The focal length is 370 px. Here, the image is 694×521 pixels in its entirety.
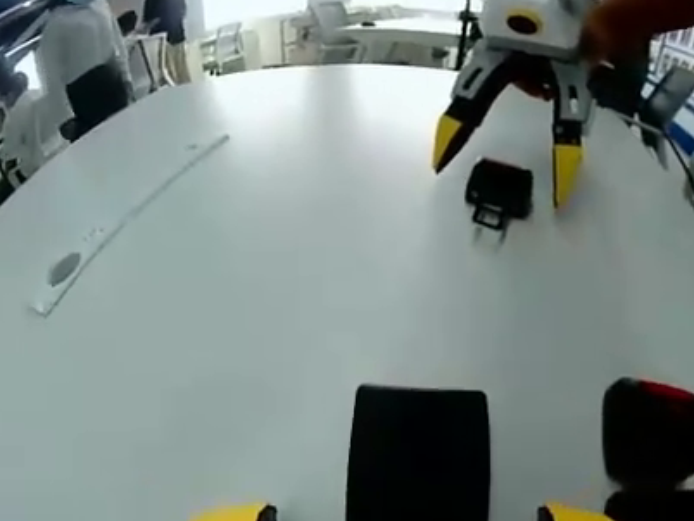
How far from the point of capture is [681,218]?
266mm

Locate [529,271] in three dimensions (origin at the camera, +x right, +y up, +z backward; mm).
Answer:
(112, -4, -208)

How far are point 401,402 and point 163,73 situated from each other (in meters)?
3.302

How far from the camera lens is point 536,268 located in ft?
0.689

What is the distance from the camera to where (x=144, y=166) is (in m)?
0.397

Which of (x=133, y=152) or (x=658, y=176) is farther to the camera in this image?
(x=133, y=152)

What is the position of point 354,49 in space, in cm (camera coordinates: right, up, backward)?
(0.0, 143.8, -217.6)

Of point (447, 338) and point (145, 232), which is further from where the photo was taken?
point (145, 232)

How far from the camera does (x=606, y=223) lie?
24.9 centimetres

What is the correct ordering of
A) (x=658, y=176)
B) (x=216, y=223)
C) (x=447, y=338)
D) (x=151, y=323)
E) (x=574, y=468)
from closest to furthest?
(x=574, y=468) < (x=447, y=338) < (x=151, y=323) < (x=216, y=223) < (x=658, y=176)

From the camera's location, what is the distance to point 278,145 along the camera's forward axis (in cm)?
37.4

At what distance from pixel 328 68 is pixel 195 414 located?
74.7 centimetres

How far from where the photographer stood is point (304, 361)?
171mm

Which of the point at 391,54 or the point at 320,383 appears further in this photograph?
the point at 391,54

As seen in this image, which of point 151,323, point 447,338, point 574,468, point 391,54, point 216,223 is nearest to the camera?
point 574,468

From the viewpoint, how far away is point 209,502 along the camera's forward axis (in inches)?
4.76

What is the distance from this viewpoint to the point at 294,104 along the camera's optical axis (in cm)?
50.2

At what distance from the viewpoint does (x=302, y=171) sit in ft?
1.050

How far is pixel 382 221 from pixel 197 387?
0.523 feet

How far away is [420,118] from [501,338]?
331 mm

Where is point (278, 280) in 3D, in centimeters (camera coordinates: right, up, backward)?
(-4.1, -1.1, -21.5)

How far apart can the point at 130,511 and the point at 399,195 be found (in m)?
0.268

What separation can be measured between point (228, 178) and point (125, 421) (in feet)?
0.767
